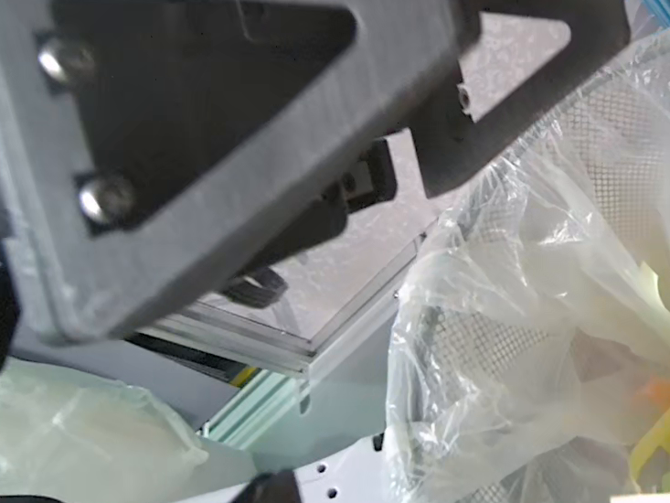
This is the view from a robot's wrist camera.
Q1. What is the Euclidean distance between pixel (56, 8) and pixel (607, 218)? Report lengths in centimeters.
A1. 24.2 cm

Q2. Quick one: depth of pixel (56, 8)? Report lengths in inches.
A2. 4.2 in

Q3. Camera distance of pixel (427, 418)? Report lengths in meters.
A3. 0.260 m

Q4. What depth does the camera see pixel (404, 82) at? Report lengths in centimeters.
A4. 8.3 cm

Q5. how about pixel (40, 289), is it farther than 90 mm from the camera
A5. Yes

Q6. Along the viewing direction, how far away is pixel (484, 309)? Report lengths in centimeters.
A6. 27.9 cm

